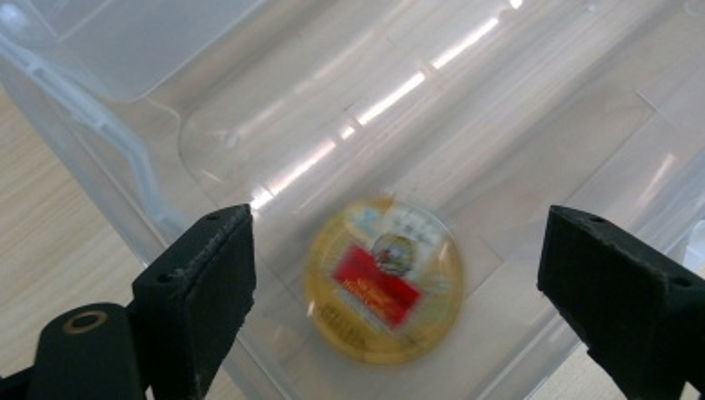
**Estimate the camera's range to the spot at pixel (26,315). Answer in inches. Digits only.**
8.1

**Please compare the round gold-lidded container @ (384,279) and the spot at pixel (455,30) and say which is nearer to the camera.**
round gold-lidded container @ (384,279)

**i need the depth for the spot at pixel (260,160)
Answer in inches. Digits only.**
8.5

